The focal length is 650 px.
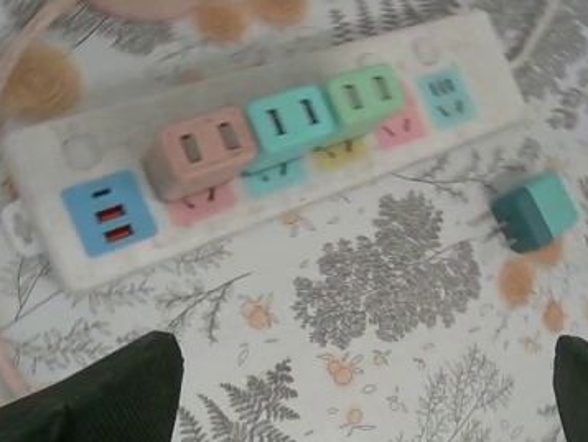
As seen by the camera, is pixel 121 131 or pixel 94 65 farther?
pixel 94 65

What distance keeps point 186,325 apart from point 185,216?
2.36 inches

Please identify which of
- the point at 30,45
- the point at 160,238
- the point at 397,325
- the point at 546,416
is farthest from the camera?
the point at 546,416

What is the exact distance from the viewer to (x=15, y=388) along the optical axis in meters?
0.30

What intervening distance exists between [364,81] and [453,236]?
0.454 ft

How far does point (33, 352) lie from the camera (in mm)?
315

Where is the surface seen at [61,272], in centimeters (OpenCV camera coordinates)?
(-10.3, 2.4, 29.9)

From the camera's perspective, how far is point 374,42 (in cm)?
38.3

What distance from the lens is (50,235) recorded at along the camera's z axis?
0.984 feet

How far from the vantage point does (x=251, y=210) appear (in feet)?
1.10

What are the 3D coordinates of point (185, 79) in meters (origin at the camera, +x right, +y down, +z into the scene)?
(-0.059, -0.077, 0.371)

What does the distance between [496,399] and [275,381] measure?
150 millimetres

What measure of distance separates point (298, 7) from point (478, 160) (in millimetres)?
153

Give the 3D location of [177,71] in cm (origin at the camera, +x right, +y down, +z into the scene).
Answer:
(-6.3, -8.1, 36.9)

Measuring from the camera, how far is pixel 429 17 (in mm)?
441

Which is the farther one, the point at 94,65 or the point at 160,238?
the point at 94,65

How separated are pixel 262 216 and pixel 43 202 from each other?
10.2 centimetres

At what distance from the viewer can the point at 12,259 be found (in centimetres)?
32.1

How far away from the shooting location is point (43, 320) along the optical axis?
12.59 inches

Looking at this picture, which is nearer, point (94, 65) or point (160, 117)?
point (160, 117)

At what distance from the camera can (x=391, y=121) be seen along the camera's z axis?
1.235 ft

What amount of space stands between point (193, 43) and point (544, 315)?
28.5 centimetres

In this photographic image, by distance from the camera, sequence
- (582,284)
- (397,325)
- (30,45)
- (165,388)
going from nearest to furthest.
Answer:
(165,388) → (30,45) → (397,325) → (582,284)
